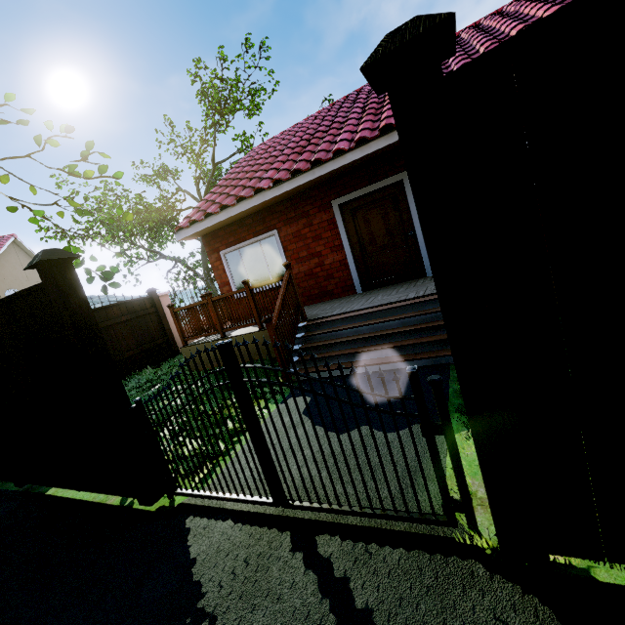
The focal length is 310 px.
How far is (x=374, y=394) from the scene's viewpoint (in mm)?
1932

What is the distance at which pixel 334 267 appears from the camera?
764 centimetres

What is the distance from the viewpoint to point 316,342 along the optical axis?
5547 mm

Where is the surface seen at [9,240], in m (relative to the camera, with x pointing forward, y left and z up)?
(20.45, 19.85, 4.70)

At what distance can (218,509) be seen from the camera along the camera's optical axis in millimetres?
2859

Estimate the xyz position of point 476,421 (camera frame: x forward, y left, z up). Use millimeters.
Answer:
(1532, -802, -534)

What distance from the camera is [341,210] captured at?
7234 mm

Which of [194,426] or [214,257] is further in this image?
[214,257]

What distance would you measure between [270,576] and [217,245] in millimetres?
8151

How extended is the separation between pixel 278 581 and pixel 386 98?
8780 mm

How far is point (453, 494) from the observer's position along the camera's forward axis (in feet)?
7.35

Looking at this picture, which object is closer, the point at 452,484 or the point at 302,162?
the point at 452,484

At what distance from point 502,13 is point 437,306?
8.37 m

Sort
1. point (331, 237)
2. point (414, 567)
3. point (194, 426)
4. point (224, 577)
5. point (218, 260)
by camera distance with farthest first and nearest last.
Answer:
point (218, 260), point (331, 237), point (194, 426), point (224, 577), point (414, 567)

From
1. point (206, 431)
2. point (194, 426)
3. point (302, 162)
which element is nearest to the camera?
point (206, 431)

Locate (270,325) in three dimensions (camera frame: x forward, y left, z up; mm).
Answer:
(5051, 671, -213)

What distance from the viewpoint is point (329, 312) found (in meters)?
6.05

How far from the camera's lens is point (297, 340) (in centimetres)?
576

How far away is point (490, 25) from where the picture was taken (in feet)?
25.1

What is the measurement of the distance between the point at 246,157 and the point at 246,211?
4.65 meters

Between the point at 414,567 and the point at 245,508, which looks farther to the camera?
the point at 245,508

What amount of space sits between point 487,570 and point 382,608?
0.61 m

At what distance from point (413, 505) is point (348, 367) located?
2.57 m
